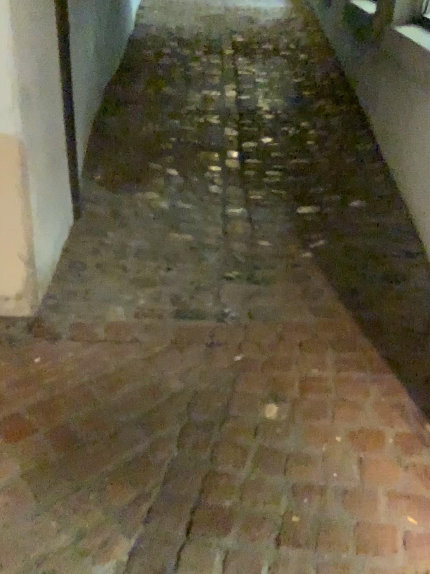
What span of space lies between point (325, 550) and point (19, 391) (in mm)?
909

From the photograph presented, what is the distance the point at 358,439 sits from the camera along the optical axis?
66.4 inches

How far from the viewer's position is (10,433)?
1.62 m

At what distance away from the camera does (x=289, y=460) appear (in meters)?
1.62

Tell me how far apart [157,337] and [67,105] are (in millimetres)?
1037

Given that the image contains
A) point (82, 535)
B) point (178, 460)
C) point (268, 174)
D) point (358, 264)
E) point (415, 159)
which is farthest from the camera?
point (268, 174)

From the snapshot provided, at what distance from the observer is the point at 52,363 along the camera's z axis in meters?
1.87

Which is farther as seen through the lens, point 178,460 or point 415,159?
point 415,159

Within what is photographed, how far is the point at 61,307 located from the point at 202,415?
2.17 feet

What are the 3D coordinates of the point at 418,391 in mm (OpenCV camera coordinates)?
(591, 303, 1853)

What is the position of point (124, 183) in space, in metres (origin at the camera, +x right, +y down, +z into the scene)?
(-0.42, -0.48, 3.02)

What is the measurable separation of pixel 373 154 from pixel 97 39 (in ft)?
5.44

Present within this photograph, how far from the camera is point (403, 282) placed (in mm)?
2353

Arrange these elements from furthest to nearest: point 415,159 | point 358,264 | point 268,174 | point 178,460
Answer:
point 268,174
point 415,159
point 358,264
point 178,460

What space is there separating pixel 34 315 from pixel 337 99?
118 inches

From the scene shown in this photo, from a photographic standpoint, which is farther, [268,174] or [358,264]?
[268,174]

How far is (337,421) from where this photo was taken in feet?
5.73

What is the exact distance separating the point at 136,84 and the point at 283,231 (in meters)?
2.24

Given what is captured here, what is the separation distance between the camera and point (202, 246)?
101 inches

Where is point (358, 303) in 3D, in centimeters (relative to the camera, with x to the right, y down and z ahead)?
(50, 6, 225)

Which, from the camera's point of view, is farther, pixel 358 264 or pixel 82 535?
pixel 358 264

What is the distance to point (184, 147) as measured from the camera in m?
3.48

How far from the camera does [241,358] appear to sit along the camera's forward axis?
1986 millimetres
